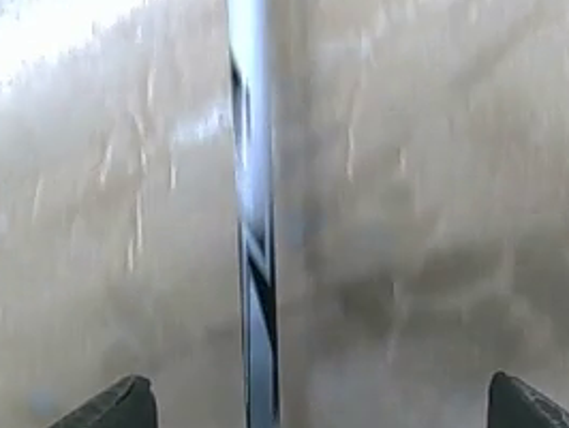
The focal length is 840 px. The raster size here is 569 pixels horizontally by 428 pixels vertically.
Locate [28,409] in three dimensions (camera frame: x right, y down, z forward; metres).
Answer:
(-0.060, 0.046, 0.198)

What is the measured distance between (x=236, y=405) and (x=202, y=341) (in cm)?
1.7

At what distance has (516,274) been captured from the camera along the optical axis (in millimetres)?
165

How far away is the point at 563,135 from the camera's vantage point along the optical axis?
0.16 metres

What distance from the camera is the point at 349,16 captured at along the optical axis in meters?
0.16

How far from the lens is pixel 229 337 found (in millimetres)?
182

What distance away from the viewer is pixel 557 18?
0.499 ft

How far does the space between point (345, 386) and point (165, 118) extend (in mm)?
67

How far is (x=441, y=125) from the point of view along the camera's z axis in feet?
0.53

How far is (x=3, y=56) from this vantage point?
0.18 metres

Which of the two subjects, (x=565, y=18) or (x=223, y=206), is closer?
(x=565, y=18)

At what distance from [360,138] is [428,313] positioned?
0.04m

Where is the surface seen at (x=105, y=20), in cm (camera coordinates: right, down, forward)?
(-3.5, -3.7, 17.0)

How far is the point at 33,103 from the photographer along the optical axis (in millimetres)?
178

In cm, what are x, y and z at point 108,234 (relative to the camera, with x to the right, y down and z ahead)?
(-3.7, 0.5, 18.2)

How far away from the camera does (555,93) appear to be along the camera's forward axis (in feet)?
0.51

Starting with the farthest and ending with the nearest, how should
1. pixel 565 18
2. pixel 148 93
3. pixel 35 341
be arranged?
pixel 35 341
pixel 148 93
pixel 565 18

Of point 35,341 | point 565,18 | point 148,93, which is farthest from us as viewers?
point 35,341

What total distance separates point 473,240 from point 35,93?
0.308 ft

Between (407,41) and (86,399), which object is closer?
(407,41)

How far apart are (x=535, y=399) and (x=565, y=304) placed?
0.04m

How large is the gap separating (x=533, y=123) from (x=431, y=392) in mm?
60

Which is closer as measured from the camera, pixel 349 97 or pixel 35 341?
pixel 349 97
